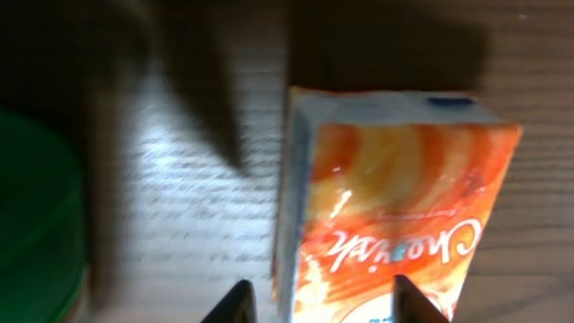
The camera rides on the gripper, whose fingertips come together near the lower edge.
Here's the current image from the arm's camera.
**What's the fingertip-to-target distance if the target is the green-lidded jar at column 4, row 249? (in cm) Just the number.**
6.2

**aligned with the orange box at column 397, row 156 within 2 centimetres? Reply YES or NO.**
NO

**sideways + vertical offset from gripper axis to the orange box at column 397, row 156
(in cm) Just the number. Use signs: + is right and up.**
1.8, 3.7

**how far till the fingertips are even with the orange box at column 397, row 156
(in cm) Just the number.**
0.9

